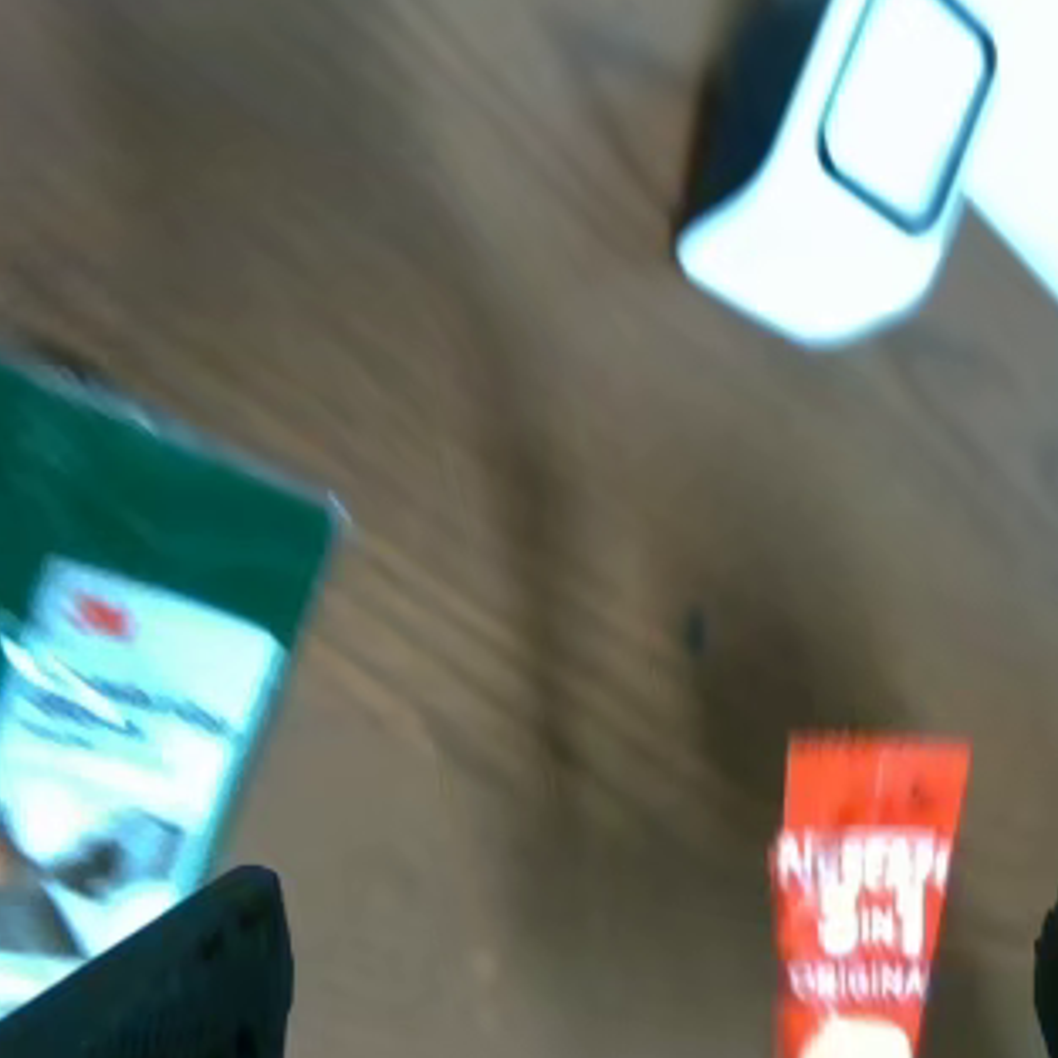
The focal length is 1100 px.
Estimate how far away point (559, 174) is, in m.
0.38
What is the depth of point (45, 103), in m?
0.28
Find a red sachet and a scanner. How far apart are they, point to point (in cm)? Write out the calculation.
Red sachet: pixel (873, 941), depth ≈ 17.2 cm
Scanner: pixel (870, 136), depth ≈ 38.5 cm
Difference across the image ≈ 21.0 cm
Depth difference = 38.5 − 17.2 = 21.3 cm
Straight-line distance = √(difference across the image² + depth difference²) = √(21.0² + 21.3²) = 29.9 cm
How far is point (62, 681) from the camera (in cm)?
25.2
